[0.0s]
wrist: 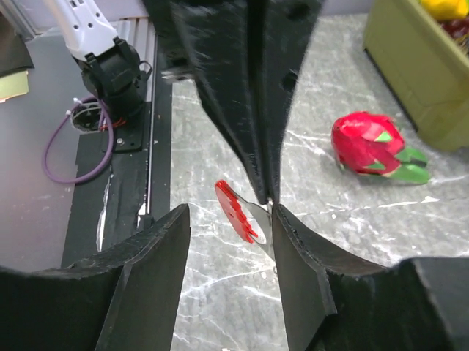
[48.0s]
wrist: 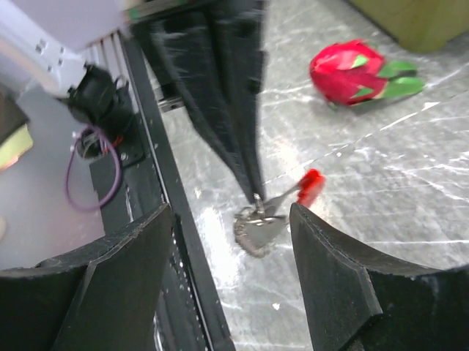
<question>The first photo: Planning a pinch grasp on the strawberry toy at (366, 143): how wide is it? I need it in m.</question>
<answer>0.090</answer>
